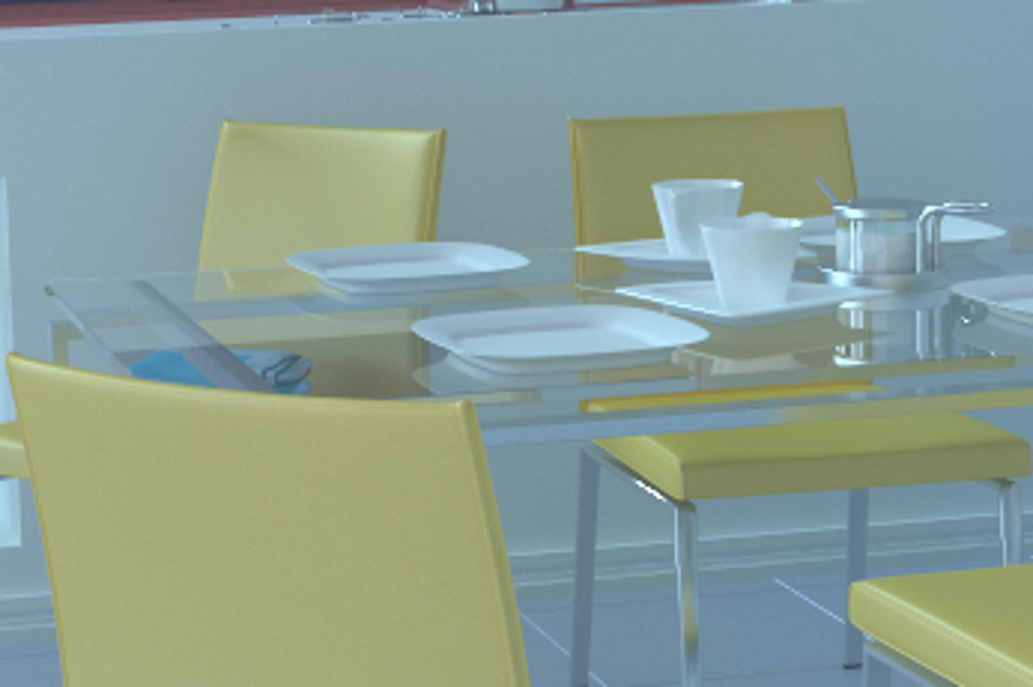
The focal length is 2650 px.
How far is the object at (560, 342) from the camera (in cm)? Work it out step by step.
Opposite edges: (435, 346), (704, 329)
Real size ~ 22.6 cm
Size in the image = sqrt((704 - 435)**2 + (346 - 329)**2) = 270 px
Depth = focal length * real size / size in the image = 2650 * 22.6 / 270 = 221.8 cm
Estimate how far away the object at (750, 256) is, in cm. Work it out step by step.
Opposite edges: (750, 213), (750, 314)
Real size ~ 9.0 cm
Size in the image = 314 - 213 = 101 px
Depth = focal length * real size / size in the image = 2650 * 9.0 / 101 = 236.1 cm
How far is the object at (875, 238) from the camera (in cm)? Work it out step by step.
Opposite edges: (832, 207), (930, 207)
Real size ~ 9.3 cm
Size in the image = 930 - 832 = 98 px
Depth = focal length * real size / size in the image = 2650 * 9.3 / 98 = 251.5 cm
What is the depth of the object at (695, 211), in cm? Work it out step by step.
Opposite edges: (651, 189), (743, 189)
Real size ~ 9.2 cm
Size in the image = 743 - 651 = 92 px
Depth = focal length * real size / size in the image = 2650 * 9.2 / 92 = 265.0 cm
